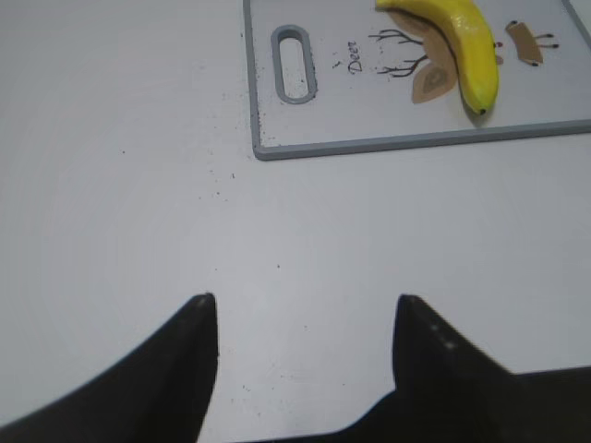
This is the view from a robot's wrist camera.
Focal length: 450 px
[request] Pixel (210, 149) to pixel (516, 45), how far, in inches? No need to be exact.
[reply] 13 in
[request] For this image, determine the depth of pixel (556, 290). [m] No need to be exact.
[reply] 0.35 m
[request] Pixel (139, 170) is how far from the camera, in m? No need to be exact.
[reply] 0.43 m
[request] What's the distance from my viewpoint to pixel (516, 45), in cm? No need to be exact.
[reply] 48 cm
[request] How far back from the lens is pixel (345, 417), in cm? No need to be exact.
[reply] 32 cm
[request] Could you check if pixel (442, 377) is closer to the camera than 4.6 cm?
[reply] nope
